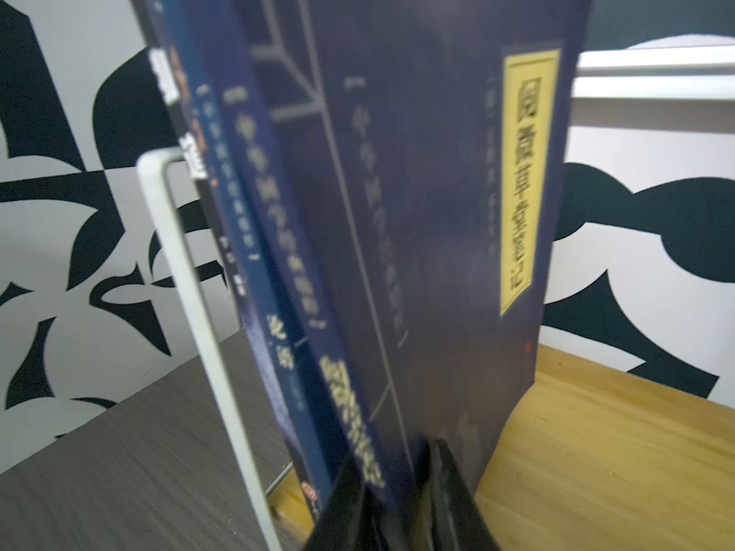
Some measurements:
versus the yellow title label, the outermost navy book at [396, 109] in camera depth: closer
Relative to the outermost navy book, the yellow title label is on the right in the image.
